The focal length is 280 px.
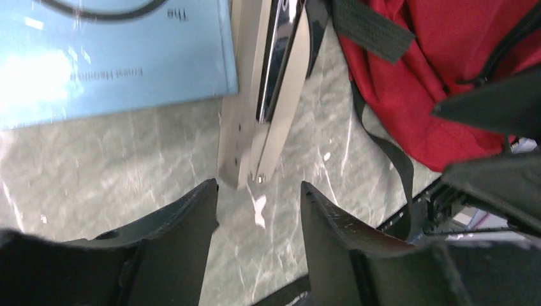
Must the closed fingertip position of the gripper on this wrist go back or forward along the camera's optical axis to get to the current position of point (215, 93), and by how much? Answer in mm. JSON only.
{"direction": "forward", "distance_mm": 33}

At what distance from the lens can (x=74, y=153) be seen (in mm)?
162

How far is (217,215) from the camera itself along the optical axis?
0.736ft

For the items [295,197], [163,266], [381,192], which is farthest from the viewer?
[381,192]

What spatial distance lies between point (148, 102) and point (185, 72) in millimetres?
29

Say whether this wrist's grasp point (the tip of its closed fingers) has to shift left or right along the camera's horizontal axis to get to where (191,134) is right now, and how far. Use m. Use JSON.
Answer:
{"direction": "left", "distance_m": 0.049}

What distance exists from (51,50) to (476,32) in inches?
12.36

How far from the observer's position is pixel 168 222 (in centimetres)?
8.7

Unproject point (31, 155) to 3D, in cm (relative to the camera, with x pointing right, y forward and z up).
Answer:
(-13.3, 15.2, -0.1)

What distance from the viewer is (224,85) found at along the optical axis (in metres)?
0.184

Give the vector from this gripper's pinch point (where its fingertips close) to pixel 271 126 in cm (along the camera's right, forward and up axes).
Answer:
(0.7, 4.6, 3.7)

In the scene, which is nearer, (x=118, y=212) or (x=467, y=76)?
(x=118, y=212)

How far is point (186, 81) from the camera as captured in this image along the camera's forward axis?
0.171 meters

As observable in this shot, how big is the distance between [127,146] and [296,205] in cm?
15.7

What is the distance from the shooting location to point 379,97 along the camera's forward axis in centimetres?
23.6

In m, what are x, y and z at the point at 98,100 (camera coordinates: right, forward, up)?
(-0.094, 0.151, 0.030)

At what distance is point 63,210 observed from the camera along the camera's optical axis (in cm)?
16.8

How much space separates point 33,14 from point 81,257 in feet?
0.470

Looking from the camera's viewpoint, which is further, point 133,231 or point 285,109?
point 285,109

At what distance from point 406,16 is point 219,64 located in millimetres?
156

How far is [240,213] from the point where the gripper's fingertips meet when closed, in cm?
9.4

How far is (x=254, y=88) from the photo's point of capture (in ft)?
0.584

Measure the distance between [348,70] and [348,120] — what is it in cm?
4.8

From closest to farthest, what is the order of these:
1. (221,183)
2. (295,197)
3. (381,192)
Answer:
(221,183) < (295,197) < (381,192)

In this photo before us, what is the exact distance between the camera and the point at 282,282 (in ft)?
0.944

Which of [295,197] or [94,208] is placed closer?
[94,208]

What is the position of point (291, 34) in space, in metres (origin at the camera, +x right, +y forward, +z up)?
(0.015, 0.181, 0.080)
